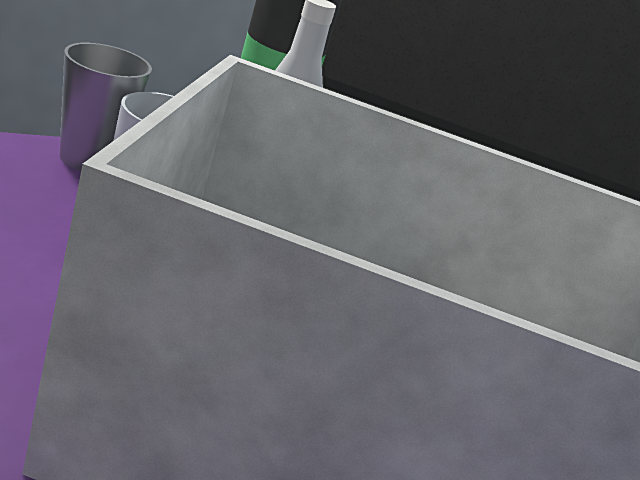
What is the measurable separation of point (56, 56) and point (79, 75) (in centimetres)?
43.7

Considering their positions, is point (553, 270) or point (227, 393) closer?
point (227, 393)

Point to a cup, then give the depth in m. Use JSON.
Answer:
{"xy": [95, 97], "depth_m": 0.939}

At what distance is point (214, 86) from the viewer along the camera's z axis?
27.04 inches

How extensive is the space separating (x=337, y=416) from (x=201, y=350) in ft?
0.276

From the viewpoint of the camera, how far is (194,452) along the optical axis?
567 mm

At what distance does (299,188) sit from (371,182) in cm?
5.8

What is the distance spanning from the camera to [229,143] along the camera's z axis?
0.759 m

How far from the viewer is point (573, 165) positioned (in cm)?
407.3

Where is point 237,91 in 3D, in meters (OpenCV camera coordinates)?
(-0.063, -0.114, 0.740)

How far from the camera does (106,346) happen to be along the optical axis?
1.806ft

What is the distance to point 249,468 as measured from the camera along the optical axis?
1.847ft

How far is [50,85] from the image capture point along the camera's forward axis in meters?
1.356

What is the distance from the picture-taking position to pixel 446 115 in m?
4.119

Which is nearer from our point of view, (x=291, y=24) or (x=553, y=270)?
(x=553, y=270)

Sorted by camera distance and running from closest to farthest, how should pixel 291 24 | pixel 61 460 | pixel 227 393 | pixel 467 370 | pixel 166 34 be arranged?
pixel 467 370 < pixel 227 393 < pixel 61 460 < pixel 291 24 < pixel 166 34

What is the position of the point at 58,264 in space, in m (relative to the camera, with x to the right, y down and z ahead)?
(-0.224, 0.021, 0.823)

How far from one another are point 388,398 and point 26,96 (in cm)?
98.3
